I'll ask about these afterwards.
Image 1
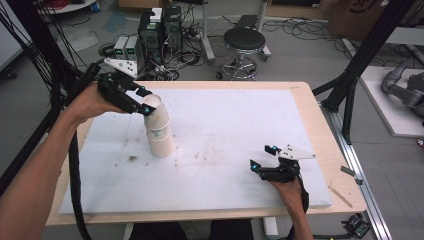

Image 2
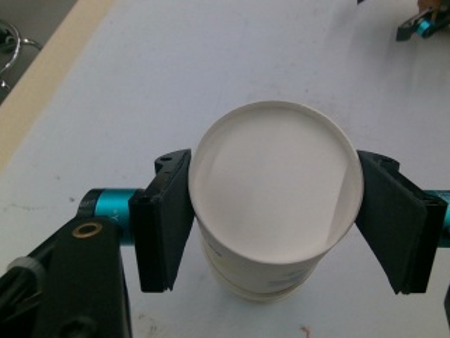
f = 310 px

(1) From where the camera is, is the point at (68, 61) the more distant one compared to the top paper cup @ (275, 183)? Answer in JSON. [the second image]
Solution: {"result": true}
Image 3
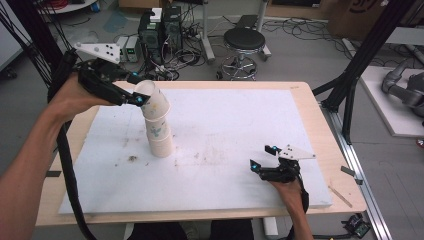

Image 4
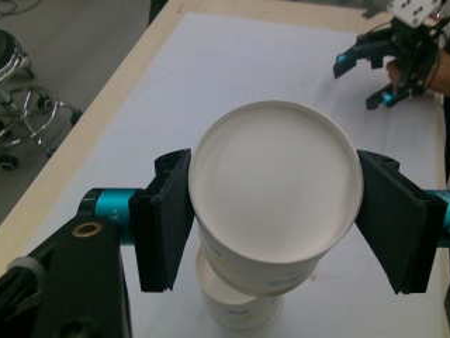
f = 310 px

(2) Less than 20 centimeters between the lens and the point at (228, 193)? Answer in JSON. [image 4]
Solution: {"result": true}
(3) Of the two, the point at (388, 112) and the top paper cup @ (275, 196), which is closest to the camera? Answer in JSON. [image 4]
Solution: {"result": "top paper cup @ (275, 196)"}
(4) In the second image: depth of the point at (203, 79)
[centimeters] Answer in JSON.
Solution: {"result_cm": 39.3}
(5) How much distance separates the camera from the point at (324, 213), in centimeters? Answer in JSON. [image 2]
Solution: {"result_cm": 8.0}
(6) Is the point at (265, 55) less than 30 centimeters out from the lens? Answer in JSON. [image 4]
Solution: {"result": false}
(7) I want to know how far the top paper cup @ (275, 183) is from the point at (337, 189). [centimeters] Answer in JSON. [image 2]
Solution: {"result_cm": 1.7}
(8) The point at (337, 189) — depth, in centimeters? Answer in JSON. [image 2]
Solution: {"result_cm": 8.2}
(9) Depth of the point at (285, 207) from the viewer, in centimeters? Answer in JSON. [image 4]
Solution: {"result_cm": 8.2}
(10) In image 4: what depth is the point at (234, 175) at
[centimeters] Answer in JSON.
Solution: {"result_cm": 8.7}
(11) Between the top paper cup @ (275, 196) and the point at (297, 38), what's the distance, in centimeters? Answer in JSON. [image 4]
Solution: {"result_cm": 58.2}
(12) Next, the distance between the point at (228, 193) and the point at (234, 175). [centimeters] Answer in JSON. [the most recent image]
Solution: {"result_cm": 0.5}
